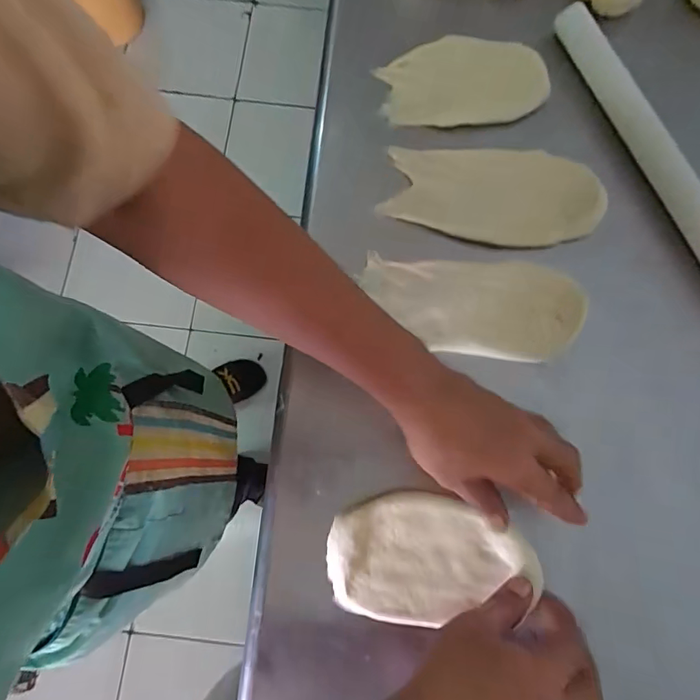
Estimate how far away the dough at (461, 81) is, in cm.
46.5
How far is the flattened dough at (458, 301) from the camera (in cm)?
39.7
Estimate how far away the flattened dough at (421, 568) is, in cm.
35.3
